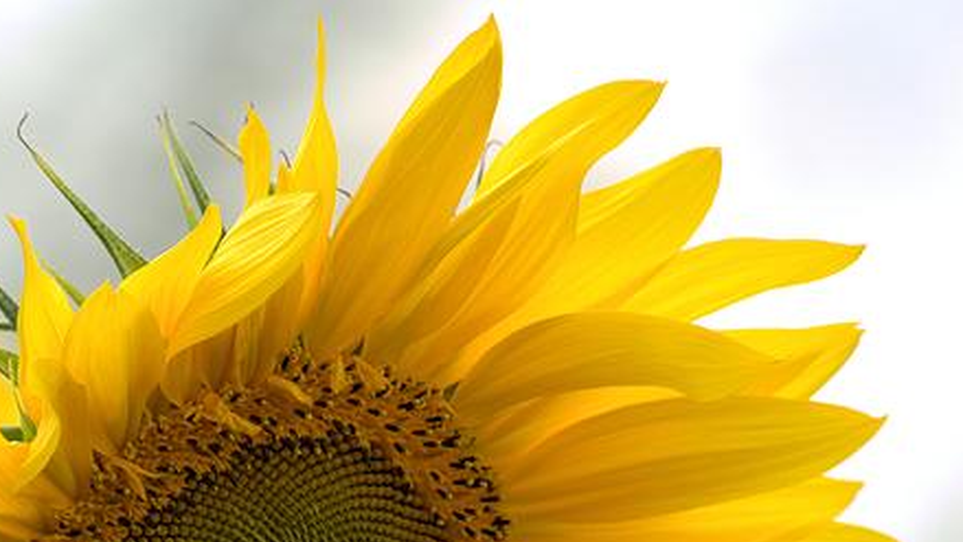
Tell me the width of the yellow petal located at (685, 455) in the real world. 1.8 cm.
Roughly how long would you say the yellow petal located at (685, 455) is? 6.5 cm.
